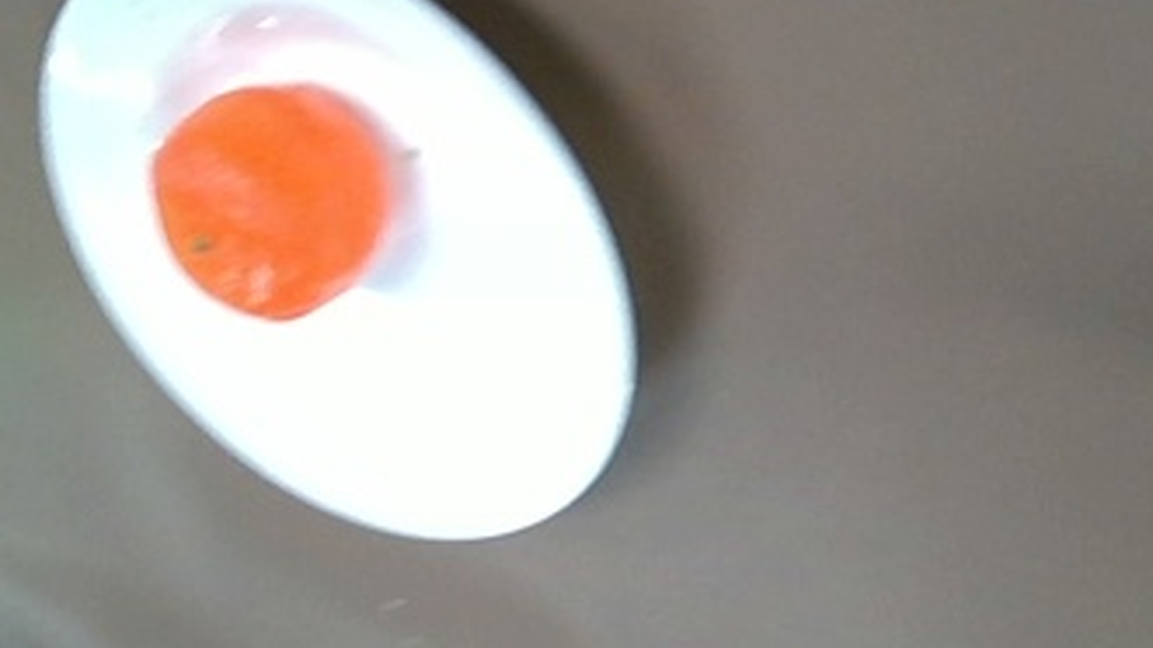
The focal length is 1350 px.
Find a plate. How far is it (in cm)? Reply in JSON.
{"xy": [454, 398], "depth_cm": 46.6}
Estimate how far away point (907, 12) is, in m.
0.33
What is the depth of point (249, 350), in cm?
49.9
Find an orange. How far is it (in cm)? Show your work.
Position in the image: (273, 179)
Endpoints: (191, 111), (356, 276)
Size in the image = √((356 − 191)² + (276 − 111)²) = 233 px
Real size ≈ 6.9 cm
Depth = focal length × real size / size in the image = 1350 × 6.9 / 233 = 40.0 cm
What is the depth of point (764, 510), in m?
0.44
